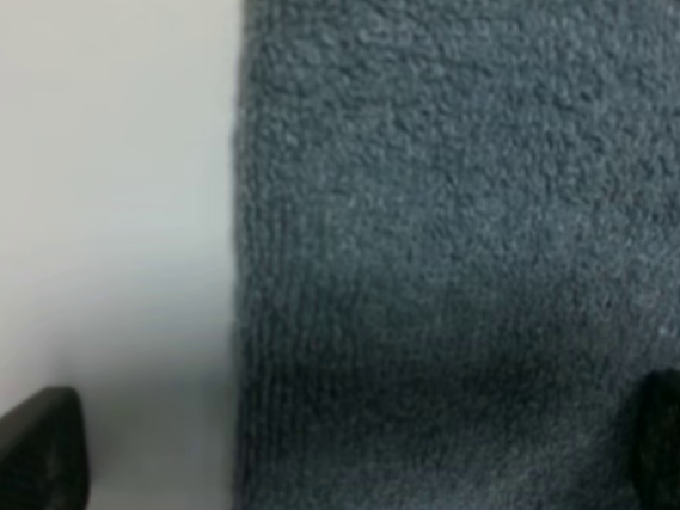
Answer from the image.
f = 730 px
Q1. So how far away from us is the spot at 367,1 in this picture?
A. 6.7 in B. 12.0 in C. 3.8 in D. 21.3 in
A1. C.

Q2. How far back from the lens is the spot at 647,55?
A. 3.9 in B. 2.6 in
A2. A.

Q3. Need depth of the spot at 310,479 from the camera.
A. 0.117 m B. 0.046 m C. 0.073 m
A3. A.

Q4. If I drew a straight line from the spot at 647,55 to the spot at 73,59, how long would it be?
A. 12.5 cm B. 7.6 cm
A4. B.

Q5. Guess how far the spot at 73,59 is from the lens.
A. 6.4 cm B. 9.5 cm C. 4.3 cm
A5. B.

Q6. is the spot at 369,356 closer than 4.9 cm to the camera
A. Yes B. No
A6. B.

